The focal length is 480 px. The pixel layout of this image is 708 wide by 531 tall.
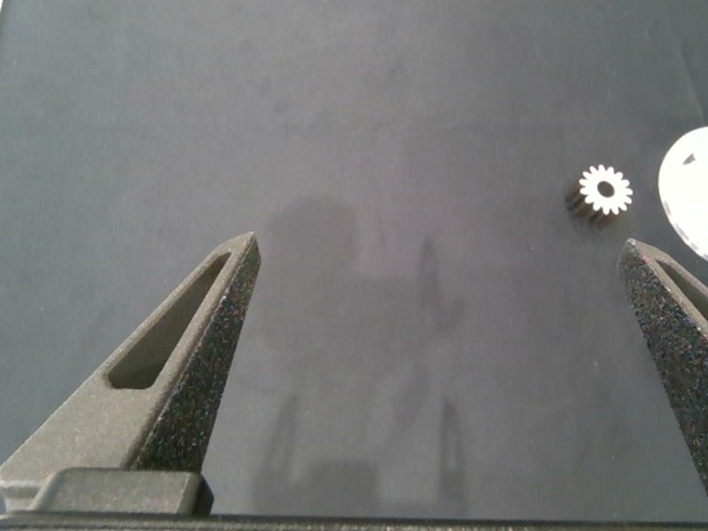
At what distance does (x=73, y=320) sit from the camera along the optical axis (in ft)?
1.08

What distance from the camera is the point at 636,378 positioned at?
0.33 meters

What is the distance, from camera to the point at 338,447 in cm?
30.7

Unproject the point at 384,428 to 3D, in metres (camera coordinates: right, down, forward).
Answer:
(0.020, 0.106, 0.311)

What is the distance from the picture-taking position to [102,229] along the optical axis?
0.35 m

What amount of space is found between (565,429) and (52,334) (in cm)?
34.4

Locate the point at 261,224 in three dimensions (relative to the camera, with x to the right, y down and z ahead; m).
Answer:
(-0.066, -0.030, 0.356)

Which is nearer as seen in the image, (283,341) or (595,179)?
(283,341)

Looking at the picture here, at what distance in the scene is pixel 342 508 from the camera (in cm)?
29.4

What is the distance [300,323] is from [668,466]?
0.890ft

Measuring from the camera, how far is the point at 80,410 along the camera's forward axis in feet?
0.25

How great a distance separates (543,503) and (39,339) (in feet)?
1.12

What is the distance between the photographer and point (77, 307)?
1.086ft

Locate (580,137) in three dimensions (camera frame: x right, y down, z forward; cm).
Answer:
(19.6, -11.1, 39.6)

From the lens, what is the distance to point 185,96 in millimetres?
392

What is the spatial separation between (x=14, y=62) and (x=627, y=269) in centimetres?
46.4

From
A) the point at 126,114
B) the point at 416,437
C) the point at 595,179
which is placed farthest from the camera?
the point at 126,114

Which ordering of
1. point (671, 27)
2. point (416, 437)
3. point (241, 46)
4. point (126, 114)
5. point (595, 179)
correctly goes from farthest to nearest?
1. point (671, 27)
2. point (241, 46)
3. point (126, 114)
4. point (595, 179)
5. point (416, 437)

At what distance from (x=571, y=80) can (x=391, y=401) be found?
328 millimetres

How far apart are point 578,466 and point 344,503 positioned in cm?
15.6

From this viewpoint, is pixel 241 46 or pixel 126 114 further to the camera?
pixel 241 46

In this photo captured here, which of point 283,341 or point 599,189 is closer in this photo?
point 283,341

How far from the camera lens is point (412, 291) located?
0.34 m
